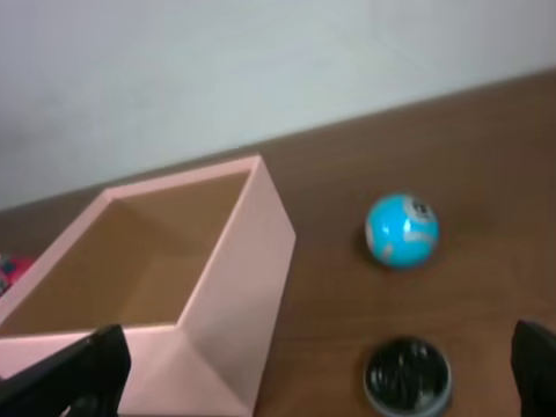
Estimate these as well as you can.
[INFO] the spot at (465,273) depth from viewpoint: 28.8 cm
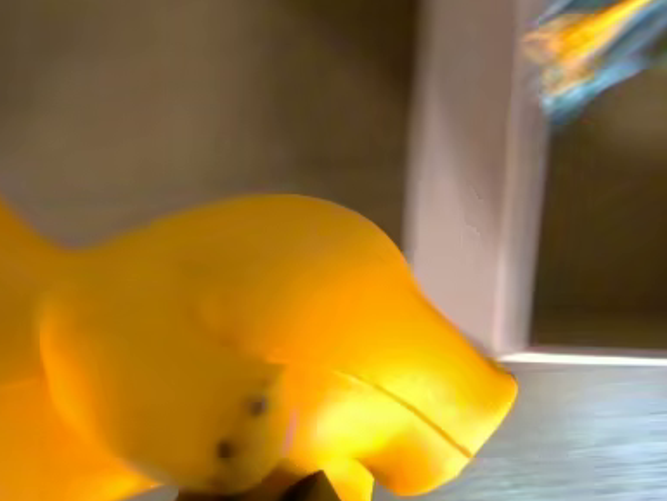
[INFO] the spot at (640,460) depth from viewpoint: 30.7 cm
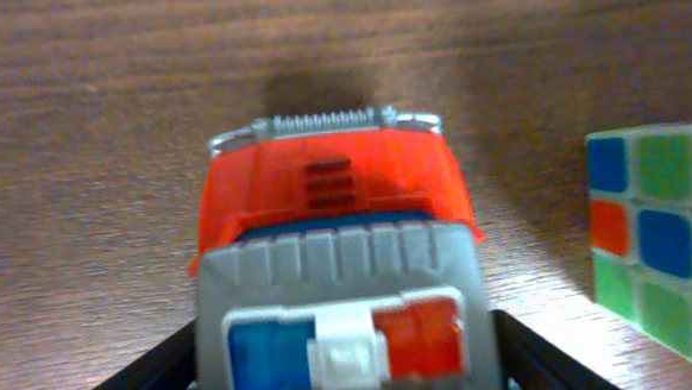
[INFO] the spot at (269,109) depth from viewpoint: 11.7 cm
